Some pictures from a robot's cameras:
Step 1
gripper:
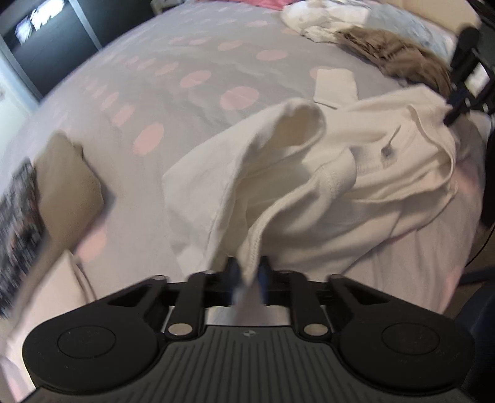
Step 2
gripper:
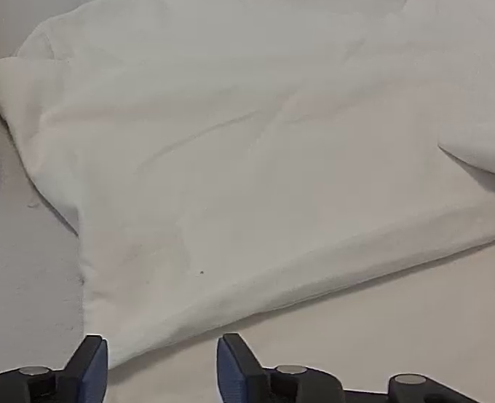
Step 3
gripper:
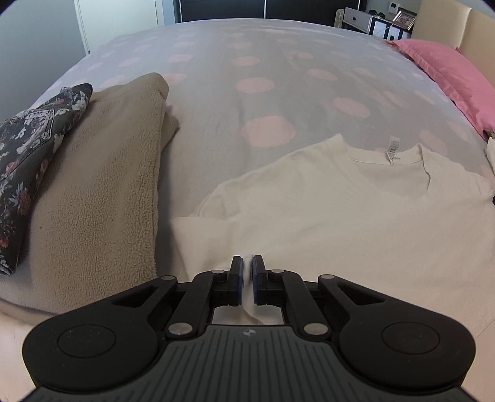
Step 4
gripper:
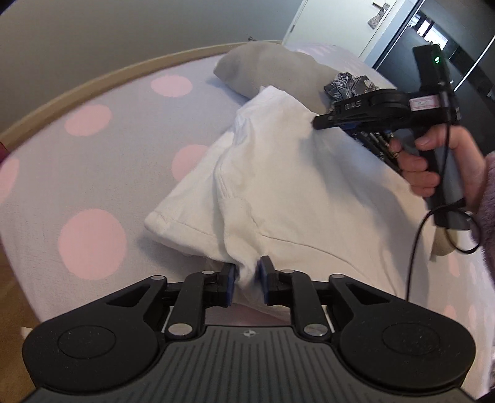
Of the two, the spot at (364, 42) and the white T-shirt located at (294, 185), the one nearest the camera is the white T-shirt located at (294, 185).
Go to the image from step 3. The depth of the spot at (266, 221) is 21.0 cm.
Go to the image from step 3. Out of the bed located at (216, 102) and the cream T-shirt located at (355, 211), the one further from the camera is the bed.
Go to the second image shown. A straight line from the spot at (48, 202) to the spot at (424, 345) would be 20.3 cm long.
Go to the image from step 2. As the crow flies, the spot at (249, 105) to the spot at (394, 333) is 15.6 cm.
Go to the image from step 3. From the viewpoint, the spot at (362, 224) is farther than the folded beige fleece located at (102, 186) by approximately 6.5 cm.
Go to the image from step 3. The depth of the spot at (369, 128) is 32.4 cm.
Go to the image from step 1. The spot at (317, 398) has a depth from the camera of 3.6 cm.
